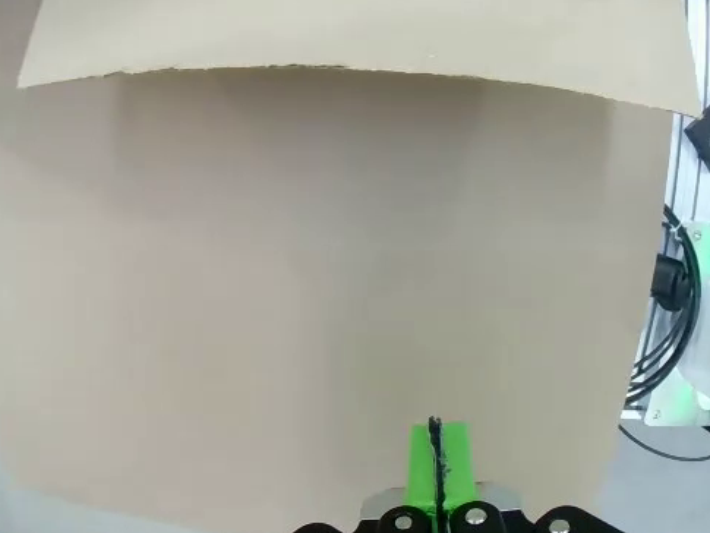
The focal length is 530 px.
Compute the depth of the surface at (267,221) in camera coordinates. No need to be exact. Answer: 38 centimetres
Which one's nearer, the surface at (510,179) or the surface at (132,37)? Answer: the surface at (132,37)
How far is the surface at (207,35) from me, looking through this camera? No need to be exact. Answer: 23 centimetres
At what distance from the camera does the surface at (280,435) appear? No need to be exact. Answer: 41 centimetres
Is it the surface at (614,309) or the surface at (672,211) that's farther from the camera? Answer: the surface at (672,211)
